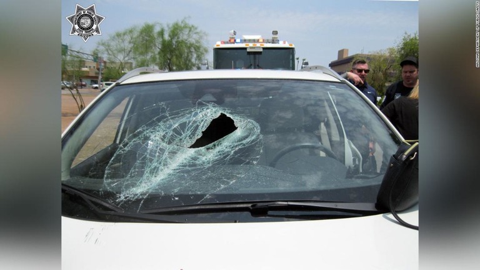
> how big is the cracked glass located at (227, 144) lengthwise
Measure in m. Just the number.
1.43
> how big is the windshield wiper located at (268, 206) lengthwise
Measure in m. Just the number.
0.87
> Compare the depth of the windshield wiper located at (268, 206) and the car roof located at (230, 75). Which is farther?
car roof
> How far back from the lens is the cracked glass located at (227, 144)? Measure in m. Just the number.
2.37
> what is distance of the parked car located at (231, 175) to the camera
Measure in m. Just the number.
2.24
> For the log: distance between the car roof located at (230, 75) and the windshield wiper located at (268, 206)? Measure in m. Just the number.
0.80
